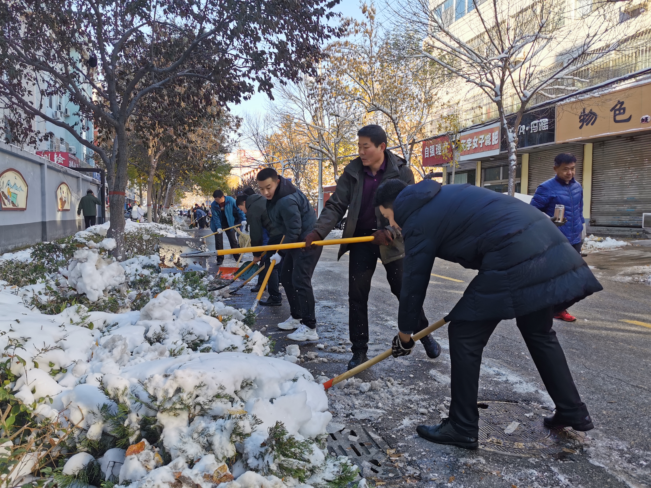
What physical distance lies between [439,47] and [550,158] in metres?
7.21

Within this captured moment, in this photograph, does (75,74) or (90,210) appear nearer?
(75,74)

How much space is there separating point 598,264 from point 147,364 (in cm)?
1079

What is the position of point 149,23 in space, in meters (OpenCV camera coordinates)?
(-2.91, -3.64, 7.95)

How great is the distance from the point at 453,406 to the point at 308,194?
1763 inches

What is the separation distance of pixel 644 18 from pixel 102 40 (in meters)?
16.0

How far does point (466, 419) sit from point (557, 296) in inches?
31.3

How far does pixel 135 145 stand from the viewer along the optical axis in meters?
23.3

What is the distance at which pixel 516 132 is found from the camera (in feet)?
49.5

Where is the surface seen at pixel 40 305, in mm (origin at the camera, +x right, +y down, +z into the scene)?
(-2008, 435, 3400)

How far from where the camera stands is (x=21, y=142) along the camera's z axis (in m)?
10.1

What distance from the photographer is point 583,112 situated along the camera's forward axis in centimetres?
1664

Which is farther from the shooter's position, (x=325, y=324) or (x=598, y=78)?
(x=598, y=78)

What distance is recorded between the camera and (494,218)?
96.3 inches

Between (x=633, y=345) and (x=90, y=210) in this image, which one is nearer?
(x=633, y=345)

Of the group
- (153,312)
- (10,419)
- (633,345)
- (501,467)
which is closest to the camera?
(10,419)

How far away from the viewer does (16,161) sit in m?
13.5

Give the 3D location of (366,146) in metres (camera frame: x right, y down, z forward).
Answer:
(0.32, -0.76, 3.76)

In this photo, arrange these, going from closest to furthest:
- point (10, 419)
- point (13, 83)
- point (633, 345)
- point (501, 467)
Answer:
point (10, 419), point (501, 467), point (633, 345), point (13, 83)

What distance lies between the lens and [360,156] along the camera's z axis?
151 inches

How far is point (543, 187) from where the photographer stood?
5.44 meters

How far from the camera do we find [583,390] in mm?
3268

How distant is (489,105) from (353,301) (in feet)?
69.7
